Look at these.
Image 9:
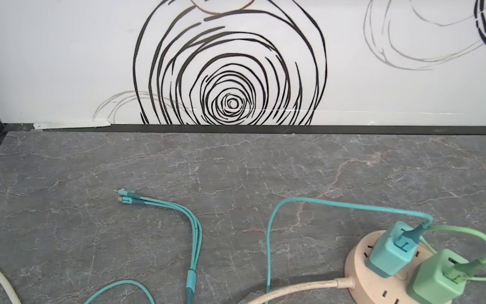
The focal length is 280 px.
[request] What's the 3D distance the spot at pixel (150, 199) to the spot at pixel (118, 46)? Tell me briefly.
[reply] About 22.6 cm apart.
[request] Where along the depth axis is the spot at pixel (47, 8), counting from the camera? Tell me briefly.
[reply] About 38.7 cm.
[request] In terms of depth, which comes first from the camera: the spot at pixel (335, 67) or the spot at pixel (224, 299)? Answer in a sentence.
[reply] It's the spot at pixel (224, 299).
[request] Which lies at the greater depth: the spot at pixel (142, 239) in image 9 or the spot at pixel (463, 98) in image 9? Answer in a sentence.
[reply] The spot at pixel (463, 98) in image 9 is deeper.
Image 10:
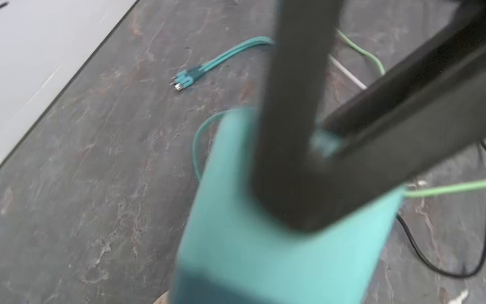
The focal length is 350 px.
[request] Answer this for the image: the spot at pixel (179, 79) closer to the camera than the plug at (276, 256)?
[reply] No
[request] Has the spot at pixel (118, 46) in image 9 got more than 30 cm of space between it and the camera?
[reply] Yes
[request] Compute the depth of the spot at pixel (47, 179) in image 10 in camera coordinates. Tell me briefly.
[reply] About 42.2 cm.
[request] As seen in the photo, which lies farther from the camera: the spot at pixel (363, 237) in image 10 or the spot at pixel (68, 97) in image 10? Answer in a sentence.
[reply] It's the spot at pixel (68, 97) in image 10.
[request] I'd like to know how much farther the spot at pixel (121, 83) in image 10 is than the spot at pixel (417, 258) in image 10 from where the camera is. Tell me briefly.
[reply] Approximately 23.3 cm.
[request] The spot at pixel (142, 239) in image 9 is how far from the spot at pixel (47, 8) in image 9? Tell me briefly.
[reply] About 32.7 cm.
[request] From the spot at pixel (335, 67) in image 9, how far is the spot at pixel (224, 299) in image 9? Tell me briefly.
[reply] Around 36.9 cm.
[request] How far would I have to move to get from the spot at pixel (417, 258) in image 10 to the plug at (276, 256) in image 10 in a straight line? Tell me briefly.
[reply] Best guess: 21.4 cm.
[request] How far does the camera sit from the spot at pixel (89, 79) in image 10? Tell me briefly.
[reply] Roughly 50.3 cm from the viewpoint.
